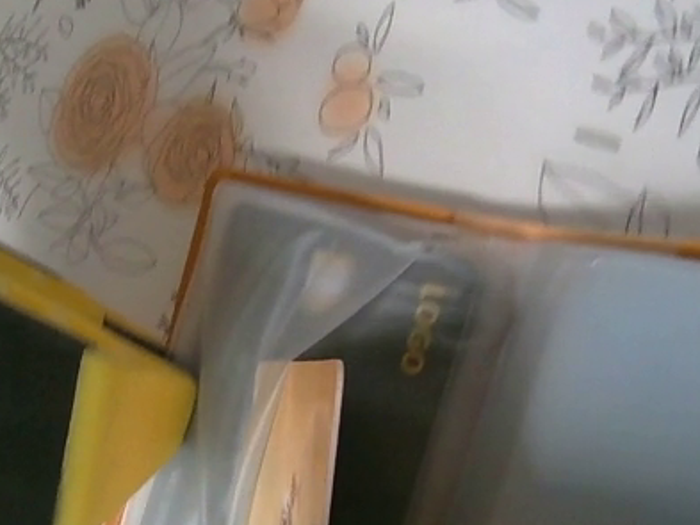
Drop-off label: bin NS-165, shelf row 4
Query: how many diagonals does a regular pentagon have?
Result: A regular pentagon has five diagonals.
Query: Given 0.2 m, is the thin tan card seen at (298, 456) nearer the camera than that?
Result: Yes.
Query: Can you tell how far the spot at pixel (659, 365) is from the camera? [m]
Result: 0.108 m.
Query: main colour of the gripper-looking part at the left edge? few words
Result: Bright yellow
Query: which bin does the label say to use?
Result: The label says to use bin NS-165.
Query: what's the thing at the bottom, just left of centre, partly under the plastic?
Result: It's a tan card with a rounded corner.
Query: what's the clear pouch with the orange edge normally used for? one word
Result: Storage
